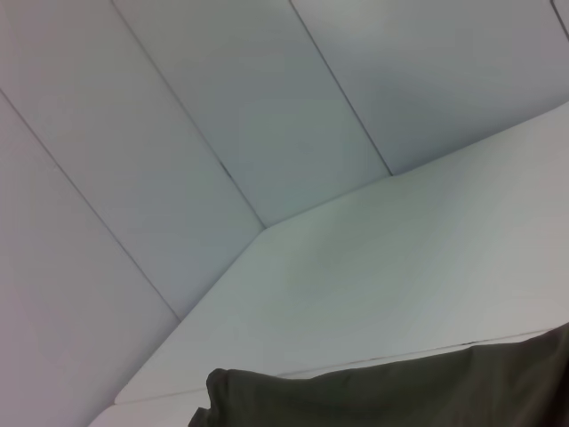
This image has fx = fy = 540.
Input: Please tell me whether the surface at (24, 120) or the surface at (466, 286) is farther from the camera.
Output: The surface at (24, 120).
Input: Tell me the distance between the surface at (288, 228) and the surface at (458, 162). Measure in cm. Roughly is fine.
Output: About 48 centimeters.
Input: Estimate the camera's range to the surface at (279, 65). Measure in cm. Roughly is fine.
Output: About 124 centimeters.
